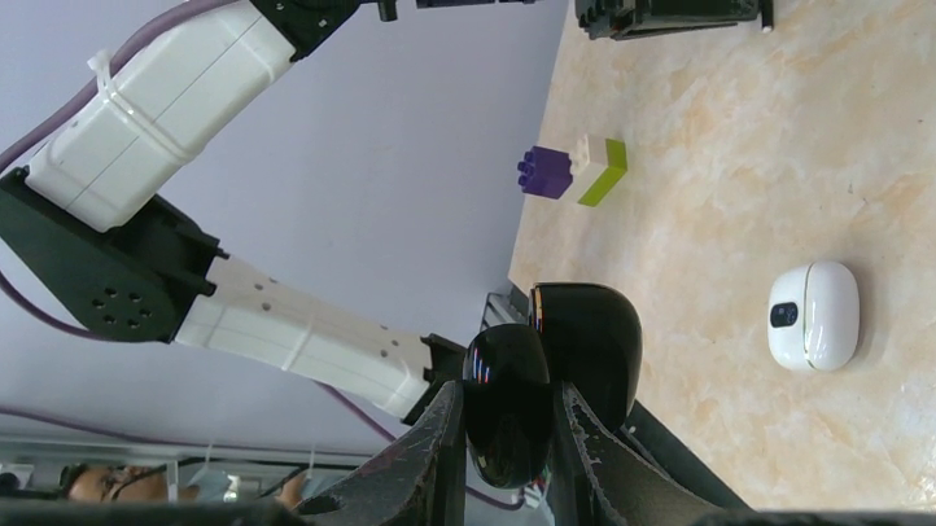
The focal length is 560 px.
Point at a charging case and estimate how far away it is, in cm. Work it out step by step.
Position in the image: (813, 320)
Edges: (812, 264), (812, 369)
Apparent size = 369 - 264 = 105 px
True size ~ 5.0 cm
Depth = focal length * true size / apparent size = 560 * 5.0 / 105 = 26.7 cm
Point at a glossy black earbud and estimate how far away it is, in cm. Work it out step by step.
Position in the image: (507, 394)
Edges: (502, 326), (513, 488)
Apparent size = sqrt((513 - 502)**2 + (488 - 326)**2) = 162 px
True size ~ 3.8 cm
Depth = focal length * true size / apparent size = 560 * 3.8 / 162 = 13.1 cm
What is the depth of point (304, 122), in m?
0.709
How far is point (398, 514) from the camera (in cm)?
6.6
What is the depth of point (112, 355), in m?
0.726
